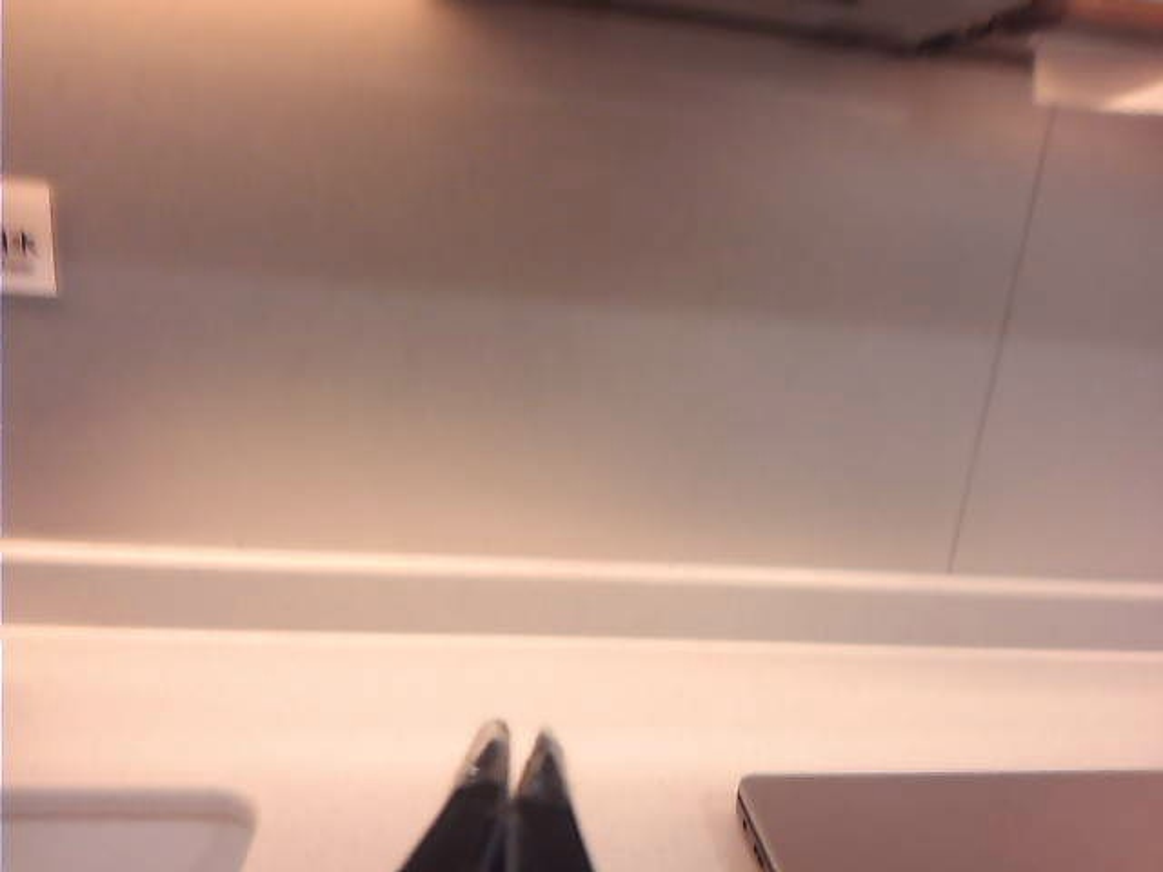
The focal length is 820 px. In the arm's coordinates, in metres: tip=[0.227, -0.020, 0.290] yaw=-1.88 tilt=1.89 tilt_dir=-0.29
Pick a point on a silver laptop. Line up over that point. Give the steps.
Silver laptop: pixel (954, 822)
Where the gripper would land: below the picture
Error right in the picture ~ 0.193 m
Error up in the picture ~ 0.267 m
Picture right, in the arm's axes = (cos(yaw), sin(yaw)) = (cos(-1.88), sin(-1.88)) = (-0.304, -0.953)
Picture up, in the arm's axes = (-sin(yaw), cos(yaw)) = (0.953, -0.304)
Move = error right * picture right + error up * picture up = 0.193 * (-0.304, -0.953) + 0.267 * (0.953, -0.304) = (0.196, -0.265) m
Goal = tip + move = (0.227, -0.020) + (0.196, -0.265) = (0.423, -0.285) m
Length of the move = sqrt(0.196**2 + (-0.265)**2) = 0.330 m
Lined up to begin with (within 0.02 m)? 0.330 >= 0.02, so no
